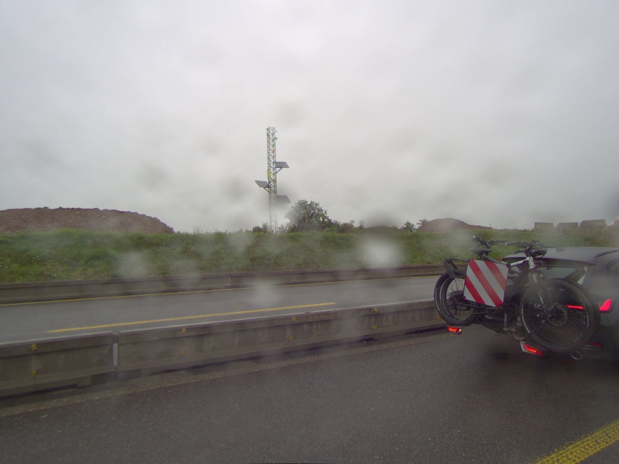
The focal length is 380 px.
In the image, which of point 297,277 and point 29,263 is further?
point 29,263

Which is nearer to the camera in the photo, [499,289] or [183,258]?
[499,289]

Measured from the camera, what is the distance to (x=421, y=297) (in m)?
4.67

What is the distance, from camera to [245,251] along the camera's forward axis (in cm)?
2051

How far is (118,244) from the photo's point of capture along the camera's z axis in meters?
18.2

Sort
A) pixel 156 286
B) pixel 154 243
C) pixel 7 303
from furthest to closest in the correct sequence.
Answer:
1. pixel 154 243
2. pixel 156 286
3. pixel 7 303

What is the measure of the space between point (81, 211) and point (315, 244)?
61.4 feet

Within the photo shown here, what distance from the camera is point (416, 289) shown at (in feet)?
15.4

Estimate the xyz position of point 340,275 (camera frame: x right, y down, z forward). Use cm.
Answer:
(117, 160, 1475)

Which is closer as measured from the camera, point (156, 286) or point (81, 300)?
point (81, 300)

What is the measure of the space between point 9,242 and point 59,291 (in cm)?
911

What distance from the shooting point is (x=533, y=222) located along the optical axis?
48613 millimetres

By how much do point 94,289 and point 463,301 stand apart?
9.66 metres

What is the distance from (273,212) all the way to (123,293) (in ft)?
85.2

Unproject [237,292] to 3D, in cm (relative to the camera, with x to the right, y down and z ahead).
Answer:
(-204, 165, 1070)

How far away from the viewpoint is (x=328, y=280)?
14.4 m

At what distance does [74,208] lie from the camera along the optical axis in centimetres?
2876

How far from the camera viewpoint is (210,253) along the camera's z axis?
63.9 ft

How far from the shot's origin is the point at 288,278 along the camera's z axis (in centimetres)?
1359

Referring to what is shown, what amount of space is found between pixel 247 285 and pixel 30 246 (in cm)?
1084

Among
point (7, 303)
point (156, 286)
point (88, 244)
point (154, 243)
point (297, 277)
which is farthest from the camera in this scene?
point (154, 243)

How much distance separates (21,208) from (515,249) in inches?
1286

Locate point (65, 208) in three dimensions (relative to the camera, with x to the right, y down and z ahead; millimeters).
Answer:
(-18845, -1771, 28574)
